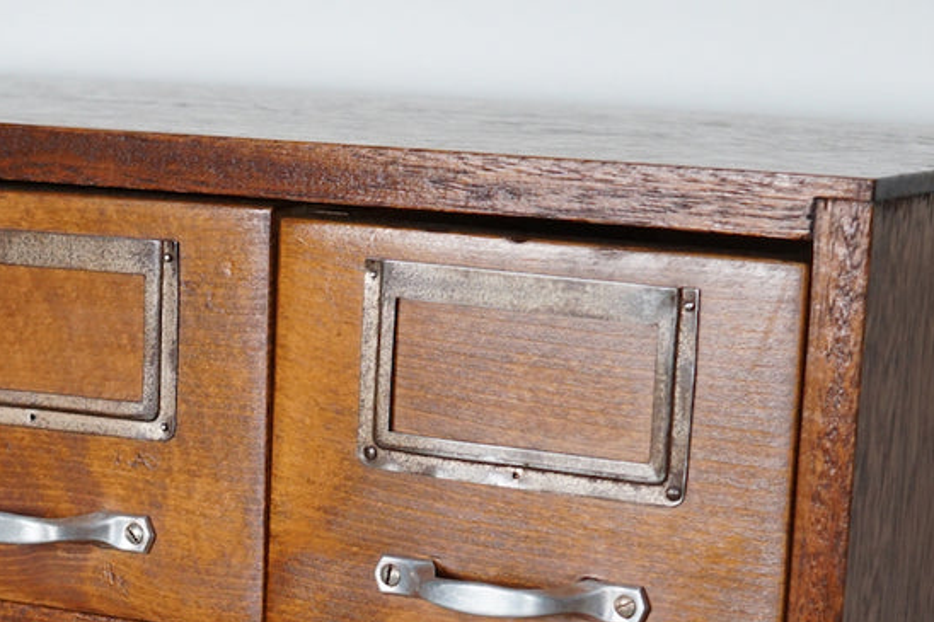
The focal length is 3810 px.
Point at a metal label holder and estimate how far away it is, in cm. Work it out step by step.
Position in the image: (532, 300)
Opposite edges: (360, 353), (689, 406)
Apparent size = √((689 - 360)² + (406 - 353)²) = 333 px
Actual size ≈ 10.0 cm
Depth = focal length · actual size / apparent size = 3810 · 10.0 / 333 = 114.4 cm
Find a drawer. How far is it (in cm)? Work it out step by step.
Position in the image: (537, 460)
Opposite edges: (282, 382), (783, 530)
Apparent size = √((783 - 282)² + (530 - 382)²) = 522 px
Actual size ≈ 15.8 cm
Depth = focal length · actual size / apparent size = 3810 · 15.8 / 522 = 115.3 cm
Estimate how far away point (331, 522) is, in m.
1.190
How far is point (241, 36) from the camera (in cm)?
151.2
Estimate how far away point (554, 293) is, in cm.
113.2
